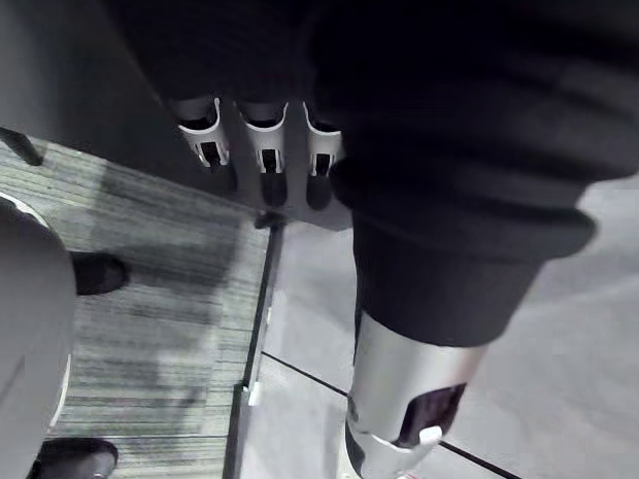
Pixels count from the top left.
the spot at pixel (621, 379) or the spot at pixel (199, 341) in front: The spot at pixel (621, 379)
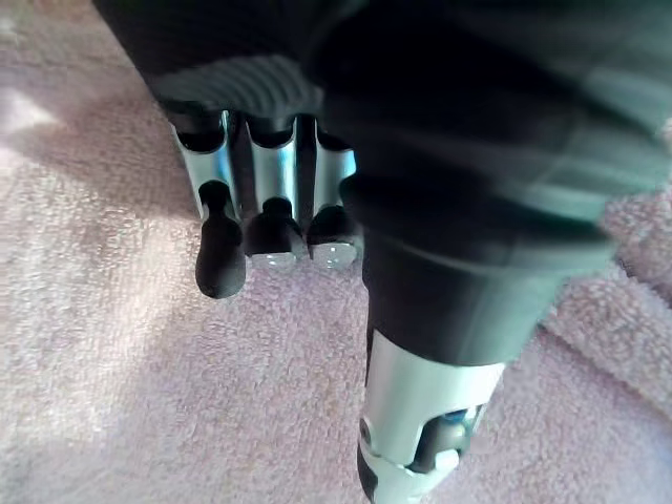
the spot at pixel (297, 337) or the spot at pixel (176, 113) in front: The spot at pixel (176, 113)
